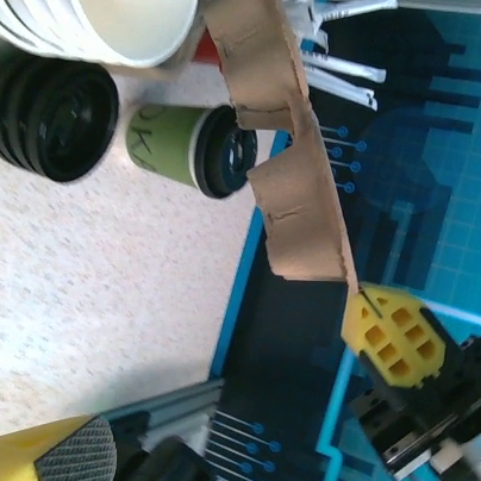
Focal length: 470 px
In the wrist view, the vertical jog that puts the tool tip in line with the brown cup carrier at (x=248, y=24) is 7.8 centimeters up.
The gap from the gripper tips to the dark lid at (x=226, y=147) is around 35.9 centimeters.
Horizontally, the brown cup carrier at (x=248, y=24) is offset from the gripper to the left.
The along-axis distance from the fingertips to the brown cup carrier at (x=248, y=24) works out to 21.9 centimeters.
